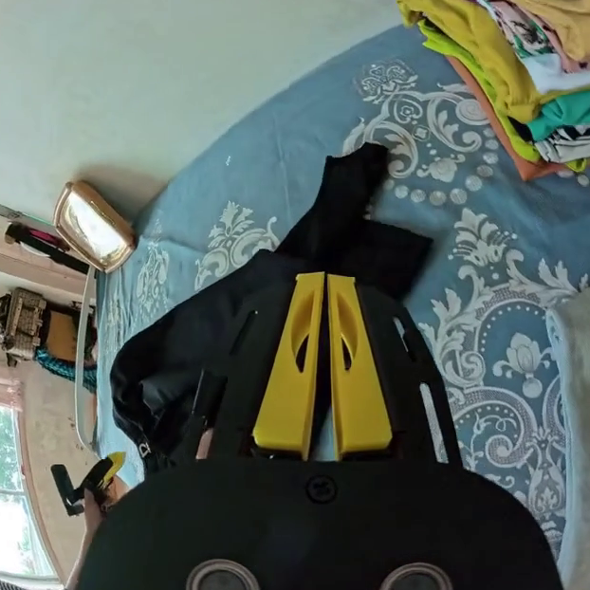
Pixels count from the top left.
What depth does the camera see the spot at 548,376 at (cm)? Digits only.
13.0
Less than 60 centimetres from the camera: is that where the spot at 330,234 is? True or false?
True.
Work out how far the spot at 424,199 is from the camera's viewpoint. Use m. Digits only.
0.219
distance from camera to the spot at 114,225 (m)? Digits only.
0.651
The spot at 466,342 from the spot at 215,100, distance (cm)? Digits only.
57.8
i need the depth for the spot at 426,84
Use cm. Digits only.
23.8
